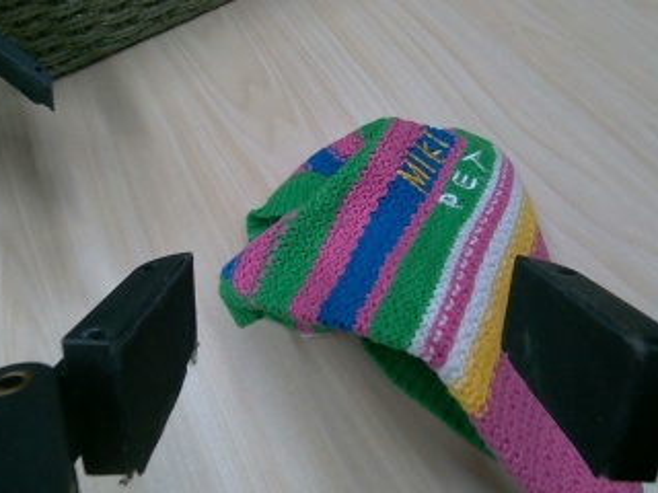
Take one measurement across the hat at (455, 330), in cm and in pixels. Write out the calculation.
Real span: about 9.5 cm
Edges: (415, 400), (530, 203)
Apparent span = sqrt((530 - 415)^2 + (400 - 203)^2) = 228 px
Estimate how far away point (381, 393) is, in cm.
20.1
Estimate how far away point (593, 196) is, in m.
0.23
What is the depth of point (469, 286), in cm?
15.0
